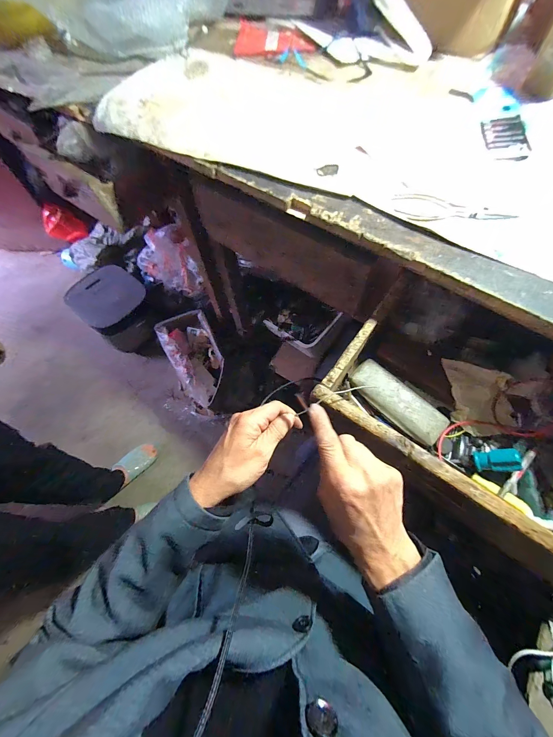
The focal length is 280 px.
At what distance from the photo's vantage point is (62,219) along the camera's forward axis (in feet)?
4.426

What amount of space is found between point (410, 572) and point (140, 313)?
117.9 centimetres

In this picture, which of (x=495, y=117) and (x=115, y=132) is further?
(x=115, y=132)

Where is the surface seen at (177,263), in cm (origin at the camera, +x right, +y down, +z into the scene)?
(-39.9, -42.2, 113.5)

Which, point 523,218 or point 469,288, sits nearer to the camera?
point 469,288

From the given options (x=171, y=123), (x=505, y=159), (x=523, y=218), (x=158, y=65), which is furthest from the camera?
(x=158, y=65)

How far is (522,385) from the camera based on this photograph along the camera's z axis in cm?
41.7

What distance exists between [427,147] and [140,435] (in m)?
1.229

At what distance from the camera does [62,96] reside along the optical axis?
57.4 cm

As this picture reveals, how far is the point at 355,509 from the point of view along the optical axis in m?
0.262

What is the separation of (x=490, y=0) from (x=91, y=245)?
138.2cm

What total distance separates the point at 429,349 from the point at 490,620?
533 millimetres

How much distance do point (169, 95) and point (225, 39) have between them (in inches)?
9.72

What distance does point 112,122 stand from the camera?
20.08 inches

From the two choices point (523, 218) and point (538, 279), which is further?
point (523, 218)

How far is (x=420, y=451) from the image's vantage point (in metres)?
0.336

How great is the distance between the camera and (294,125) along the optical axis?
0.481 metres

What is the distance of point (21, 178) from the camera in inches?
46.48

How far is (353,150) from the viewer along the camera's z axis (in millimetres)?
434

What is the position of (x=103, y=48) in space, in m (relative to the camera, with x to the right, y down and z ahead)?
(-0.409, -0.756, 0.666)

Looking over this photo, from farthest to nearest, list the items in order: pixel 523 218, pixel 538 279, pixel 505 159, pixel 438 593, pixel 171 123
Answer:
pixel 171 123 → pixel 505 159 → pixel 523 218 → pixel 538 279 → pixel 438 593

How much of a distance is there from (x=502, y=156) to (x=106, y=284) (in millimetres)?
1275

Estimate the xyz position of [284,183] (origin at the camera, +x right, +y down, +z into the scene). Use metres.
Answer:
(0.013, -0.276, 0.419)
